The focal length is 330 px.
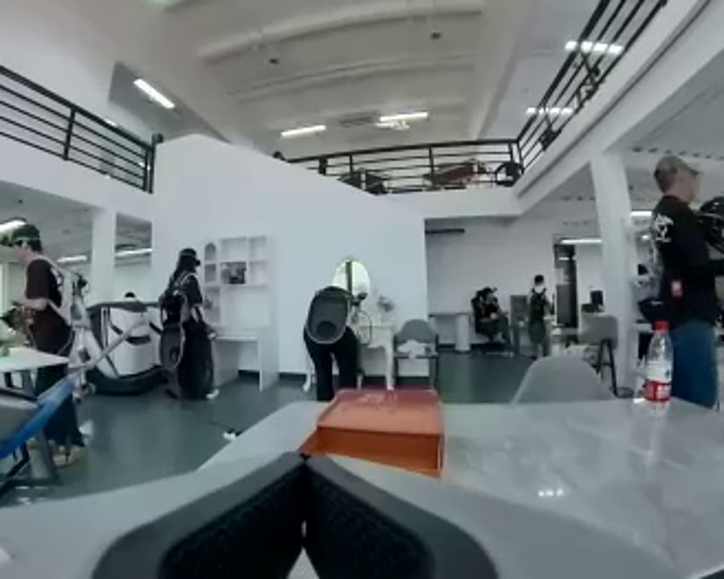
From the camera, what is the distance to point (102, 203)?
11.853ft

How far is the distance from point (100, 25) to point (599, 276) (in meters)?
11.901

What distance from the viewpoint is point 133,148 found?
16.072 ft

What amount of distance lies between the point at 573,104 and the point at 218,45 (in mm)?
6370

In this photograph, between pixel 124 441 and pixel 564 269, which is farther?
pixel 564 269

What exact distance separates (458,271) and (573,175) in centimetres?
288.1

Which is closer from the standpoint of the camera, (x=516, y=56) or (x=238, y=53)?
(x=516, y=56)

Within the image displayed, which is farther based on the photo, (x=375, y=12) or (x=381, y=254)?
(x=375, y=12)

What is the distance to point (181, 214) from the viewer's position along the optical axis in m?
4.312

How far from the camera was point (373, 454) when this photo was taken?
1.950ft

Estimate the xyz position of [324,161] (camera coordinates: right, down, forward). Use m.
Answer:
(-0.674, -2.434, 6.062)

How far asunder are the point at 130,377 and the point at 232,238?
2132 mm

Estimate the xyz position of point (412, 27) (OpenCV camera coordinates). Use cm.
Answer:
(111.0, -500.6, 548.2)

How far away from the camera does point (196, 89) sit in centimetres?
574.4

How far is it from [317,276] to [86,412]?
2944mm

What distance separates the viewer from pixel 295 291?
4.082 metres

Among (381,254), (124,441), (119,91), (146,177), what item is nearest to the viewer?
(124,441)

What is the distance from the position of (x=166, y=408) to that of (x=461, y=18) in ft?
25.213

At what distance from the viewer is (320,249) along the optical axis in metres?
4.054

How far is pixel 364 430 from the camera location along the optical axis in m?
0.597

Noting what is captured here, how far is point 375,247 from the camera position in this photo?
13.081 ft

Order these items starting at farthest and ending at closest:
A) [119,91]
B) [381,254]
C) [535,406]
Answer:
[119,91] > [381,254] > [535,406]

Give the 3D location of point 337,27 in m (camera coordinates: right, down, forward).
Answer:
(-0.319, -5.009, 5.410)
